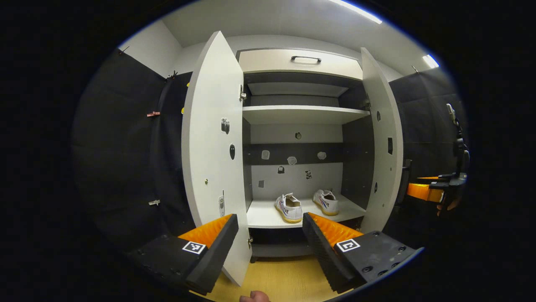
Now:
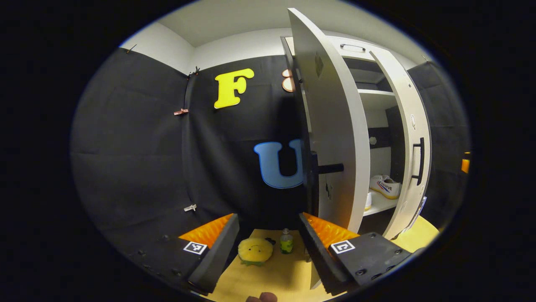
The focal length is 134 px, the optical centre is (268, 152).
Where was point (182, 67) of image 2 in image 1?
[163, 69]
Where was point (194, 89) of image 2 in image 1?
[168, 92]
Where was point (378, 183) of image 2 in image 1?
[319, 198]
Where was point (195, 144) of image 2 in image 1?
[162, 144]
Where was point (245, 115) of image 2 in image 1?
hidden
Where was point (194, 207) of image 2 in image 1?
[158, 202]
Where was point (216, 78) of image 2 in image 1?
[187, 84]
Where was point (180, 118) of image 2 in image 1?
[152, 119]
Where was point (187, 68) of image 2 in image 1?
[168, 71]
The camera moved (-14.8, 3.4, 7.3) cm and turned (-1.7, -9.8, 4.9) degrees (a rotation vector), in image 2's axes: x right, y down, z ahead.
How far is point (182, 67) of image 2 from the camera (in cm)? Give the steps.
Same point in image 1: (163, 69)
Lens distortion: too large to triangulate
Depth by eye ≈ 72.3 cm
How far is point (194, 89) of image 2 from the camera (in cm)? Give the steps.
Same point in image 1: (168, 92)
Lens distortion: too large to triangulate
Depth by eye ≈ 76.7 cm
